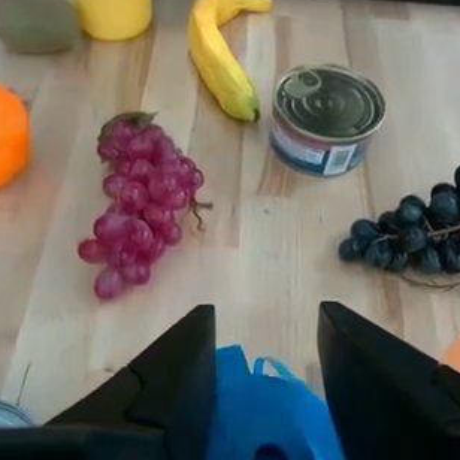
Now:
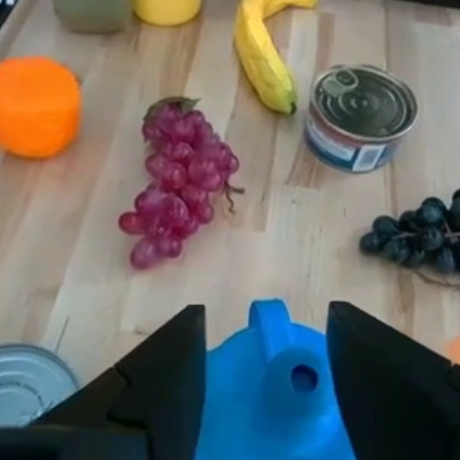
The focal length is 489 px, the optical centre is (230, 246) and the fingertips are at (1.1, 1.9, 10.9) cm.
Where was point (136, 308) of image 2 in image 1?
[105, 343]
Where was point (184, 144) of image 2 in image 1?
[142, 161]
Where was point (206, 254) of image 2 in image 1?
[177, 277]
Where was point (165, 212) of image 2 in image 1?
[127, 237]
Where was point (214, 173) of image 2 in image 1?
[177, 190]
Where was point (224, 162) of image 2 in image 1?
[188, 177]
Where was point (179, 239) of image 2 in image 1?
[147, 264]
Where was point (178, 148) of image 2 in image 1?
[136, 166]
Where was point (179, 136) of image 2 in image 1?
[137, 153]
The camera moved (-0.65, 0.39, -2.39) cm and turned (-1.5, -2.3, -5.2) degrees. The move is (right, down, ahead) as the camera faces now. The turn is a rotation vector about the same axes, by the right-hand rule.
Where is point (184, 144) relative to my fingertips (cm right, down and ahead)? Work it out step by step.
In image 1: (142, 161)
Lens distortion: small
Corrected for the turn = (142, 161) rotated by (1.5, 2.3, 5.2) degrees = (170, 142)
Disparity in x = 170 − 184 = -14 px
Pixels from centre = 170 − 230 = -60 px
Depth = (focal length × move right − pixels from centre × move ahead) / disparity = (489 × (-0.65) − (-60) × (-2.39)) / (-14) = (-317.85 − 143.4) / (-14) = -461.25 / (-14) = 32.9 cm
Right of the camera = (x − centre x) × depth / focal length = (184 − 230) × 32.9 / 489 = -3.1 cm
Down from the camera = (y − centre y) × depth / focal length = (144 − 246) × 32.9 / 489 = -6.9 cm
From the fingertips = (right, down, depth) − fingertips = (-3.1, -6.9, 32.9) − (1.1, 1.9, 10.9) = (-4.2, -8.8, 22.0) cm
Would closing now pinch that exact spot? no
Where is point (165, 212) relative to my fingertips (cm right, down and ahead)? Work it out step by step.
In image 1: (127, 237)
Lens distortion: small
Corrected for the turn = (127, 237) rotated by (1.5, 2.3, 5.2) degrees = (149, 216)
Disparity in x = 149 − 165 = -16 px
Pixels from centre = 149 − 230 = -81 px
Depth = (focal length × move right − pixels from centre × move ahead) / disparity = (489 × (-0.65) − (-81) × (-2.39)) / (-16) = (-317.85 − 193.59) / (-16) = -511.44 / (-16) = 32.0 cm
Right of the camera = (x − centre x) × depth / focal length = (165 − 230) × 32.0 / 489 = -4.3 cm
Down from the camera = (y − centre y) × depth / focal length = (212 − 246) × 32.0 / 489 = -2.2 cm
From the fingertips = (right, down, depth) − fingertips = (-4.3, -2.2, 32.0) − (1.1, 1.9, 10.9) = (-5.4, -4.1, 21.1) cm
Would closing now pinch that exact spot? no
